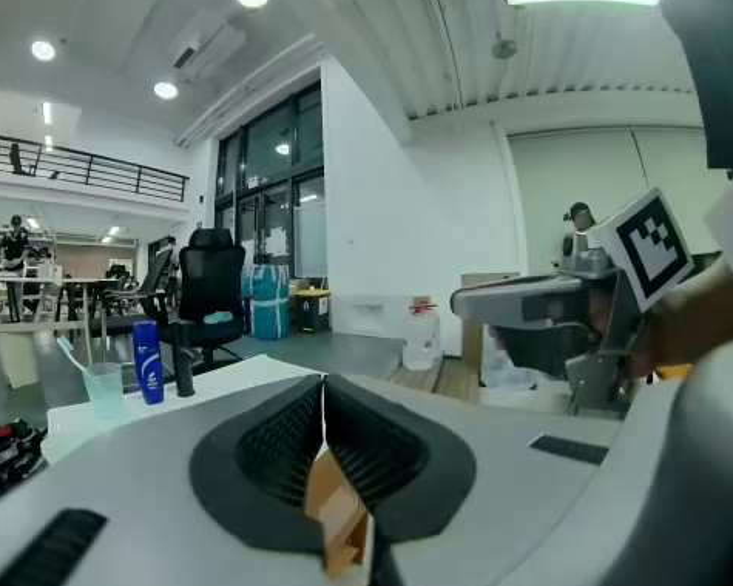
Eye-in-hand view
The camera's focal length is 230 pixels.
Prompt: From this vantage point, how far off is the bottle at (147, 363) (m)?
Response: 0.34 metres

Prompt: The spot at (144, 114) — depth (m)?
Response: 3.03 metres

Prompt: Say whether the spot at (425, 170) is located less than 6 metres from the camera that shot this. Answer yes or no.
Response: yes

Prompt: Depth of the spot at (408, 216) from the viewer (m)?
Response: 2.69 metres

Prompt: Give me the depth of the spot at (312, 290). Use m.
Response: 3.07 metres

